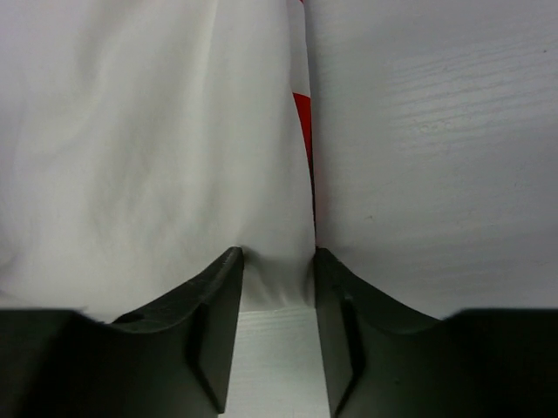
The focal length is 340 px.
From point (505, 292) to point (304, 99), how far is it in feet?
0.367

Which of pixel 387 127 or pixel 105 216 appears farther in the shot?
pixel 105 216

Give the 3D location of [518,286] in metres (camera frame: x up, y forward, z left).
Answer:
(-0.031, 0.136, -0.097)

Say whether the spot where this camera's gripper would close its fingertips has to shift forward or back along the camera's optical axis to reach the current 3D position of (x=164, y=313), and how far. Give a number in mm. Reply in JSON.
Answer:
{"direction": "back", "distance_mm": 71}

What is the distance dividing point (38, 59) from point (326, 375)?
18.4cm

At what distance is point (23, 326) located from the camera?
0.108ft

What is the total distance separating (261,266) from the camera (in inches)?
6.11

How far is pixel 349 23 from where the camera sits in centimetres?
12.7

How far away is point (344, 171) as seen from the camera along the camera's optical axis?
14.1 cm

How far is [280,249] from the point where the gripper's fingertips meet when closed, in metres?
0.003

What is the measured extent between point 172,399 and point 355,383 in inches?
1.40

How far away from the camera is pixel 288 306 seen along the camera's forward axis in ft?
0.525

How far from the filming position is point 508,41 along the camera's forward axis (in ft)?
0.386

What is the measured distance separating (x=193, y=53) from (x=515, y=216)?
143mm

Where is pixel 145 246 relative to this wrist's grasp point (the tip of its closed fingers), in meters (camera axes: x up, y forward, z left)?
(0.002, 0.019, 0.064)

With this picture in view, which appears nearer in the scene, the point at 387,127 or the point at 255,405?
the point at 387,127

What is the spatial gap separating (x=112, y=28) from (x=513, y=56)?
0.158 m

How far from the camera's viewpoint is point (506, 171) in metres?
0.127

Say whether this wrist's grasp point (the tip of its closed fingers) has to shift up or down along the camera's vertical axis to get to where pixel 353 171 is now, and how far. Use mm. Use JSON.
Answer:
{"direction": "up", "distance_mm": 36}

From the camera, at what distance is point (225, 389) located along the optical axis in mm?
108

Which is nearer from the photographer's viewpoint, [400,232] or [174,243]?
[400,232]

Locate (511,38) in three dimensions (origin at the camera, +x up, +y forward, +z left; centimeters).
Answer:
(5.8, 11.7, -8.1)

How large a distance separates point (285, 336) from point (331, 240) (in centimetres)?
5.4

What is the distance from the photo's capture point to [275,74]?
133mm

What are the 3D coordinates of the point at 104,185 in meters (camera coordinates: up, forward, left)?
(0.011, 0.166, 0.083)
